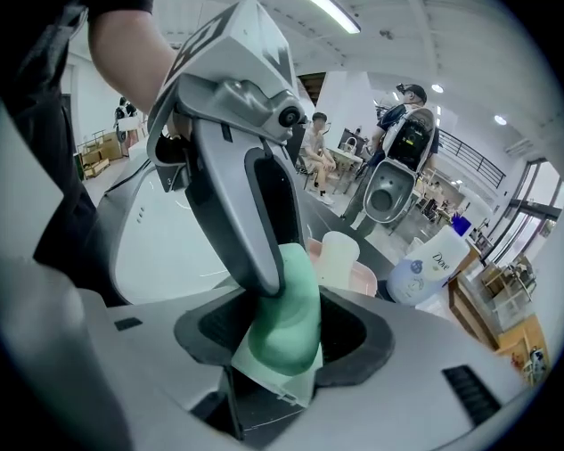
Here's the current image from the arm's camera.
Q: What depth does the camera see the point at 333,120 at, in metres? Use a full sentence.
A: From the viewpoint of this photo, the point at 333,120 is 2.33 m away.
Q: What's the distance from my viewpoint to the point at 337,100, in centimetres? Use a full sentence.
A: The point at 337,100 is at a depth of 216 cm.
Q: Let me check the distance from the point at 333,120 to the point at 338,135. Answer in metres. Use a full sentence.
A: The segment joining the point at 333,120 and the point at 338,135 has a length of 0.34 m.
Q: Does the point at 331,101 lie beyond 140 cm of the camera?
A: Yes.
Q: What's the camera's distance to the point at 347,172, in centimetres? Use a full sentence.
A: In this image, the depth of the point at 347,172 is roughly 247 cm.
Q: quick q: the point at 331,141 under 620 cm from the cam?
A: Yes.
